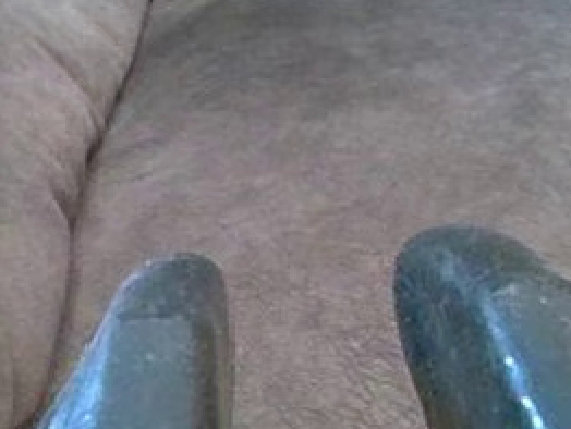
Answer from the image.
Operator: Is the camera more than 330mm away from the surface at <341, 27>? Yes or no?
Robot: Yes.
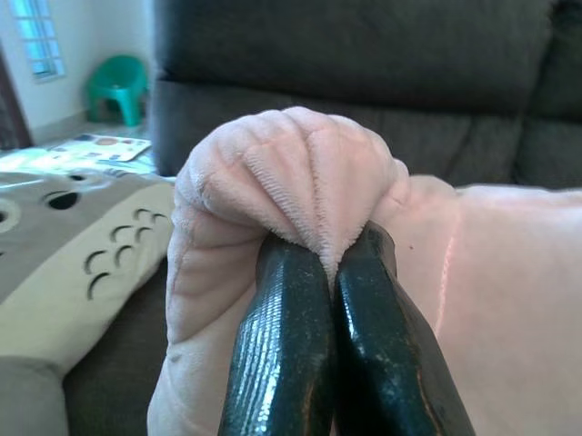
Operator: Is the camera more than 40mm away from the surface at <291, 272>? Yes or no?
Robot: Yes.
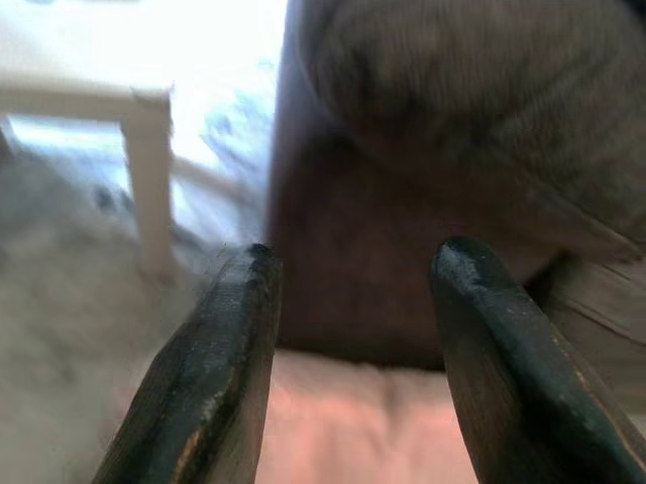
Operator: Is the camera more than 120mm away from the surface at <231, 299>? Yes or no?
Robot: No.
